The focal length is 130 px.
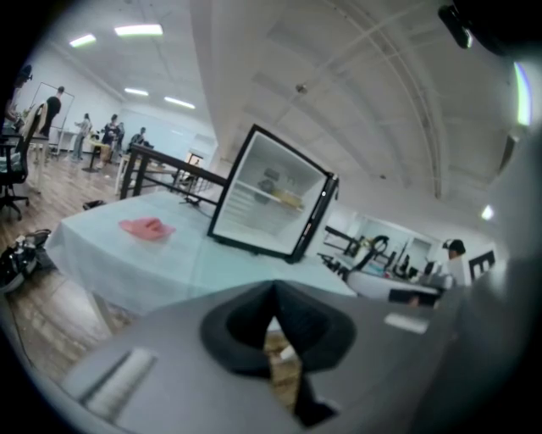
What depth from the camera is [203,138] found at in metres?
3.727

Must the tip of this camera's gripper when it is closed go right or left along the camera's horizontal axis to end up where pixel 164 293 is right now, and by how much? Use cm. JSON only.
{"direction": "left", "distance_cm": 25.6}

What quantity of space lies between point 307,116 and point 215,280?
3.473 metres

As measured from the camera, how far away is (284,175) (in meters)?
0.689

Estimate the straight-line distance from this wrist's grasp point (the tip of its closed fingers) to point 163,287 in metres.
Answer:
0.295

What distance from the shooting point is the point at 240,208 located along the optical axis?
659mm

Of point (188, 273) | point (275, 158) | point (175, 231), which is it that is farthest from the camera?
point (275, 158)

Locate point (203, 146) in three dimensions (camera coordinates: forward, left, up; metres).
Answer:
(3.865, 2.400, 2.543)

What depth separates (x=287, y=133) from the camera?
339.2 cm

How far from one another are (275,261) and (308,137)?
3.829 metres

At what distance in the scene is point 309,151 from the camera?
3794 millimetres

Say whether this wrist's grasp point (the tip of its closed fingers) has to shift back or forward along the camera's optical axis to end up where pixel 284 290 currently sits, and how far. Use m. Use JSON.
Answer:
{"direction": "back", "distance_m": 0.019}

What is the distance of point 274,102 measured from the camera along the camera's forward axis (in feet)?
7.739

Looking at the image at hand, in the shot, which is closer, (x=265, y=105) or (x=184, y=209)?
(x=184, y=209)

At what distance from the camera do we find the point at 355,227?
4.635 metres

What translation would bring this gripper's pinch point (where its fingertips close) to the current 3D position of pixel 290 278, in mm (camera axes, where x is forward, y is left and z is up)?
(360, -68, -184)

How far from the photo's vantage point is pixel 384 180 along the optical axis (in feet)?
10.674

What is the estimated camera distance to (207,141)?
12.491ft

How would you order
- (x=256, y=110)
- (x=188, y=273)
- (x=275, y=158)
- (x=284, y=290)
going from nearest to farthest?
(x=284, y=290)
(x=188, y=273)
(x=275, y=158)
(x=256, y=110)

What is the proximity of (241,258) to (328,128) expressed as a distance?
3.503 metres

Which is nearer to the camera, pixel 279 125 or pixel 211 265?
pixel 211 265

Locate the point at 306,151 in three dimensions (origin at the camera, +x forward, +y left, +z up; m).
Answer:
(3.779, -1.145, 2.159)

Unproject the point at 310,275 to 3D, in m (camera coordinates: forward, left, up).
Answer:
(0.553, -0.181, -0.271)

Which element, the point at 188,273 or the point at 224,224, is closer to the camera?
the point at 188,273

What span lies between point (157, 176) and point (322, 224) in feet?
7.579

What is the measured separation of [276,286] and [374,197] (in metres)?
4.971

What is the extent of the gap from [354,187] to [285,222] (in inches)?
186.48
